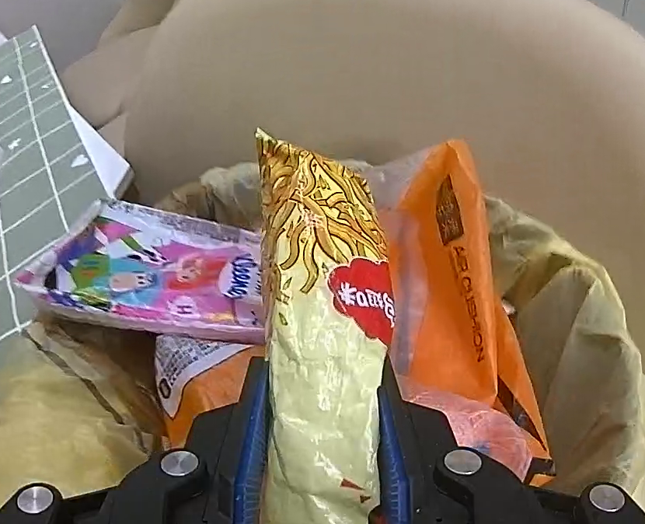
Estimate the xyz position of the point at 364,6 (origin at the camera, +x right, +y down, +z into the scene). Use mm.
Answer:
(21, -122, 207)

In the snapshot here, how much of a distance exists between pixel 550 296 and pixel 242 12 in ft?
0.69

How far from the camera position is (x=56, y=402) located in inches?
5.05

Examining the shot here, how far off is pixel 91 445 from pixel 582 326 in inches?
6.62

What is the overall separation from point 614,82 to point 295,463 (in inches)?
6.90

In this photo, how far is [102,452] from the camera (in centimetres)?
12.4

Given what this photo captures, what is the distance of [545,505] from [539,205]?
5.79 inches

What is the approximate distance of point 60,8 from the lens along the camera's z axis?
5.751 ft

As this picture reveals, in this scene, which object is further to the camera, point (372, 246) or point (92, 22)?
point (92, 22)

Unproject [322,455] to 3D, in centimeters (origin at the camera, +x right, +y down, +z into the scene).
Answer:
(0.0, 3.9, 9.3)

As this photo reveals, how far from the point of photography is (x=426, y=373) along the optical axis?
0.448 ft

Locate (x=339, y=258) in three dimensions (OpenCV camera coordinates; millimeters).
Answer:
(4, -1, 122)

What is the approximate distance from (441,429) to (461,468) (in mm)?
16

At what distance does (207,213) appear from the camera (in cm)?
22.5

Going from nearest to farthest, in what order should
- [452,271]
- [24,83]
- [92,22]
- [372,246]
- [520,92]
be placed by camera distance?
[372,246] < [452,271] < [520,92] < [24,83] < [92,22]

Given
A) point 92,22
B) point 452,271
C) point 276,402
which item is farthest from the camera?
point 92,22

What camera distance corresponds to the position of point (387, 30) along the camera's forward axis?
206 mm

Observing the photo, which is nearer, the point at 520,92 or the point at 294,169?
the point at 294,169

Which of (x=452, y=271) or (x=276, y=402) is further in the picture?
(x=452, y=271)

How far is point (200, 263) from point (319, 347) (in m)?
0.09

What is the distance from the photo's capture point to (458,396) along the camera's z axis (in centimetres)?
13.0

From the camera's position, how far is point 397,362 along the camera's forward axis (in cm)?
13.8

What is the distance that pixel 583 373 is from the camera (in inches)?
5.72
